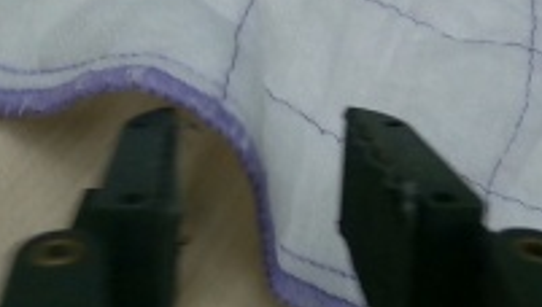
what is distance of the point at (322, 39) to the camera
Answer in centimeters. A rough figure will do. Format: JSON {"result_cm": 16}
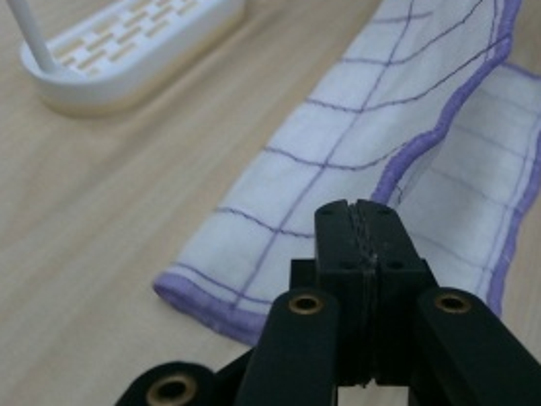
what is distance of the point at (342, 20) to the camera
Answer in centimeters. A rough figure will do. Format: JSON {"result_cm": 32}
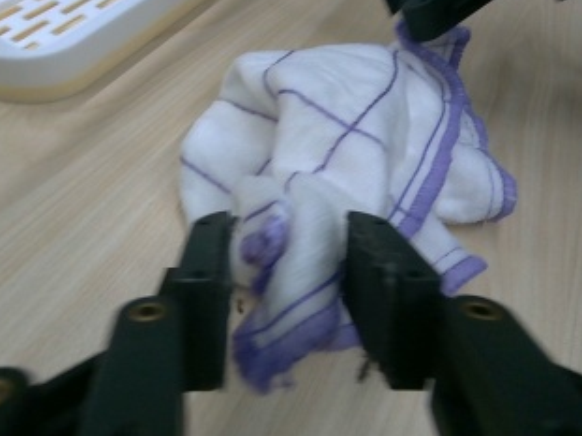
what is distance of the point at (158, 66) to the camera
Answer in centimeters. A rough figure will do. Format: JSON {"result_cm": 21}
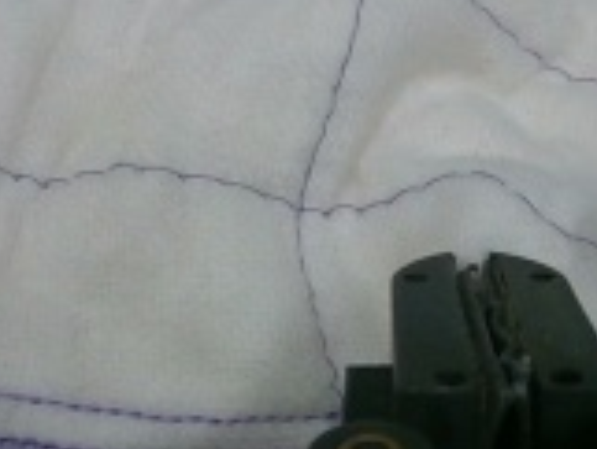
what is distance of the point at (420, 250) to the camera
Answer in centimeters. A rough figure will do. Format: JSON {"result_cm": 11}
